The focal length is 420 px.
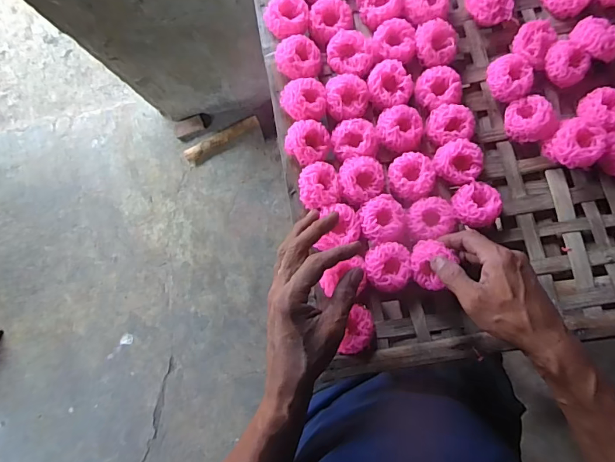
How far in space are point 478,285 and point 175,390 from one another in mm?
1272

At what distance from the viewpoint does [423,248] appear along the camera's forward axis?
0.442 m

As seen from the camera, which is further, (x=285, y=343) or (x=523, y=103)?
(x=523, y=103)

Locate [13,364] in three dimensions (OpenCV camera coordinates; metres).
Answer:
(-1.004, 0.455, 1.514)

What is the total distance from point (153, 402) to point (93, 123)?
975 mm

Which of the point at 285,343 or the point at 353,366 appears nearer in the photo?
the point at 285,343

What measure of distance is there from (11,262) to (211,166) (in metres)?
0.811

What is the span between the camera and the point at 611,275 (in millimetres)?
438

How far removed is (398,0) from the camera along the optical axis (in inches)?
19.38

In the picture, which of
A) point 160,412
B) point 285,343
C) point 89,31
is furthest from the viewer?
point 160,412

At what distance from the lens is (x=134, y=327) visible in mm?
1444

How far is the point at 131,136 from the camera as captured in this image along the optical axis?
1.500 metres

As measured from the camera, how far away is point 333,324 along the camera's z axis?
364mm

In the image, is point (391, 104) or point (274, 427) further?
point (391, 104)

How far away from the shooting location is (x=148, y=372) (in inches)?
56.31

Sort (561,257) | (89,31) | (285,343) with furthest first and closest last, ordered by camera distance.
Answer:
(89,31) → (561,257) → (285,343)

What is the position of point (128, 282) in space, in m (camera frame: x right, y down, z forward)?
(-0.604, 0.173, 1.473)

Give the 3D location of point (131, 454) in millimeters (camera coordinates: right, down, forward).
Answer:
(-564, 721, 1402)

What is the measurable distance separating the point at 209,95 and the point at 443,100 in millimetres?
1049

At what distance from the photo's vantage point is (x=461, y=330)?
45.4 centimetres

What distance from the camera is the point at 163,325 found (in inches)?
56.35

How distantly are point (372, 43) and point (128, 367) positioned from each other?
1.347 meters

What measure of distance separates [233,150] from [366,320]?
1077 millimetres
